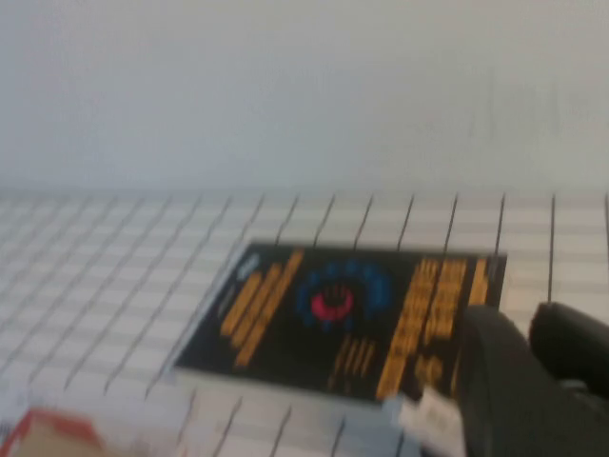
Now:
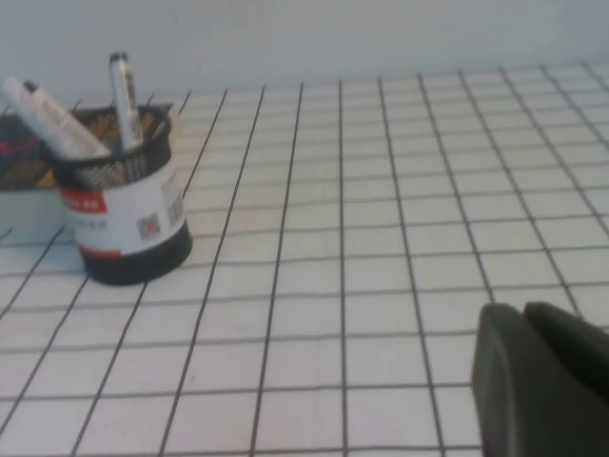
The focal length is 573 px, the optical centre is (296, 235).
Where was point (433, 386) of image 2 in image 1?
out of view
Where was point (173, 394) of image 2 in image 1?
out of view
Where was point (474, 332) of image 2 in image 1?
out of view
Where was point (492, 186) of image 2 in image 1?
out of view
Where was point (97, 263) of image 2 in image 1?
out of view
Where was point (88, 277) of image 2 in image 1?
out of view
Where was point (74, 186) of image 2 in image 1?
out of view
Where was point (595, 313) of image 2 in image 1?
out of view
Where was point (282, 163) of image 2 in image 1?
out of view
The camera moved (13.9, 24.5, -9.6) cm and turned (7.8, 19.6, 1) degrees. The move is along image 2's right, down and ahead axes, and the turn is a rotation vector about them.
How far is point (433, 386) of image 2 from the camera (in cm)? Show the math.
In image 1: out of view, so can't triangulate
Estimated depth ≈ 32.0 cm
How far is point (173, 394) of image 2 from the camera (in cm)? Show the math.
In image 1: out of view, so can't triangulate
Estimated depth ≈ 33.6 cm
